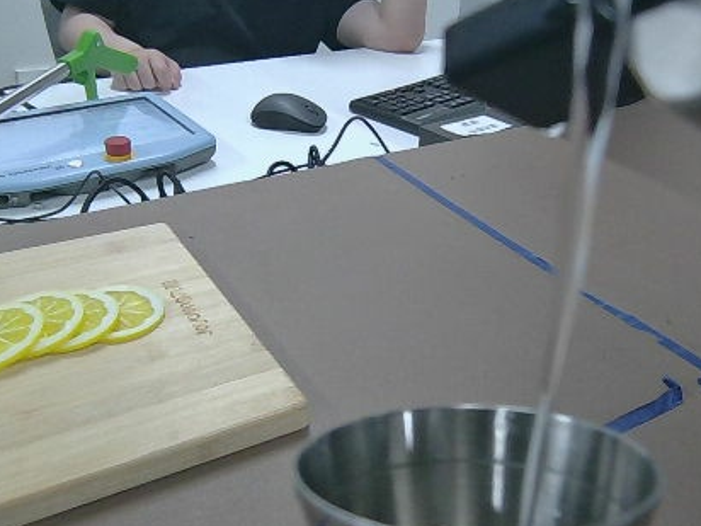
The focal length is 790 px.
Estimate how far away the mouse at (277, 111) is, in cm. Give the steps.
Real span ~ 10.0 cm
Edge pixels: (252, 109), (325, 115)
Span in pixels = sqrt((325 - 252)**2 + (115 - 109)**2) = 73 px
Depth = focal length * real span / span in pixels = 790 * 10.0 / 73 = 108.2 cm
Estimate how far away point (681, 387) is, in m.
0.47
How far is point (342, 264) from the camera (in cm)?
57.9
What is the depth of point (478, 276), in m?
0.58
